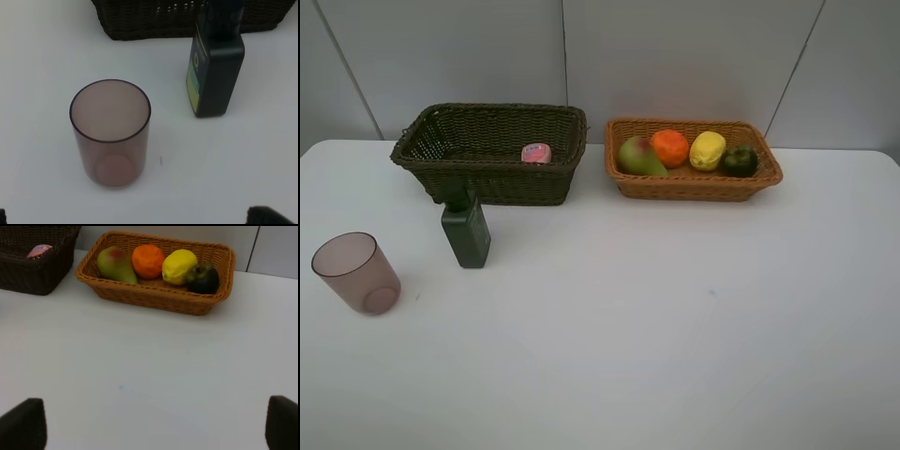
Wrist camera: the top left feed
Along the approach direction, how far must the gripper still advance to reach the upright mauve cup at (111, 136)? 0.249 metres.
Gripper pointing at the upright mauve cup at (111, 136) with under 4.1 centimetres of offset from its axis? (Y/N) N
